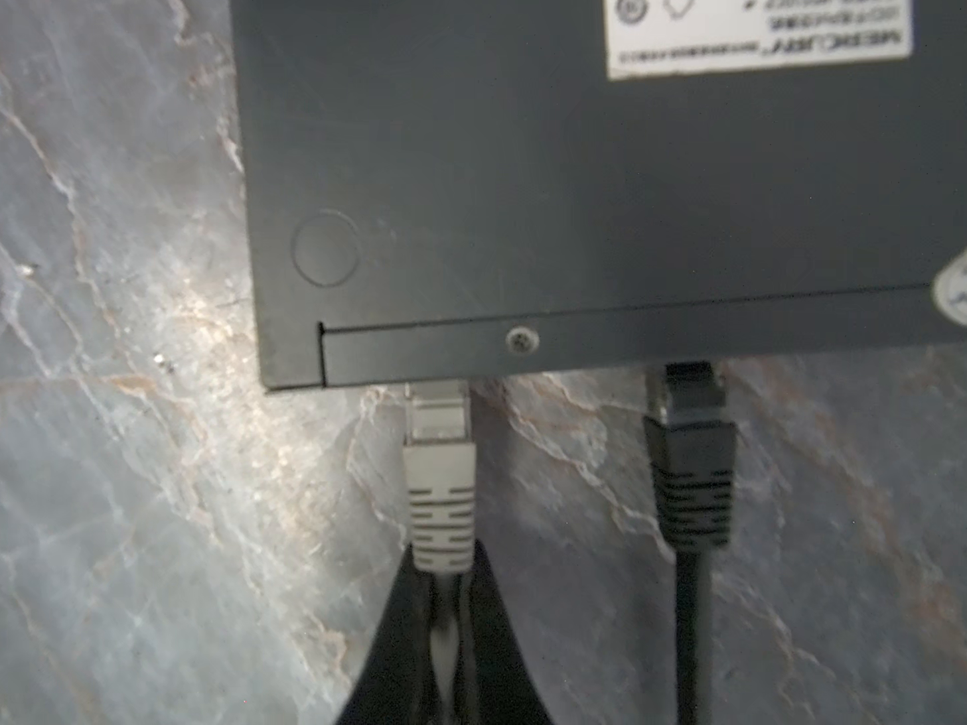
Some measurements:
<question>Would the claim 'the black plug seen at (690, 425) sits to the left of the grey plug seen at (438, 454) from the camera's view' be accurate?</question>
<answer>no</answer>
<question>Which is nearer the right edge of the frame, the grey plug seen at (438, 454) or the black plug seen at (690, 425)?</question>
<answer>the black plug</answer>
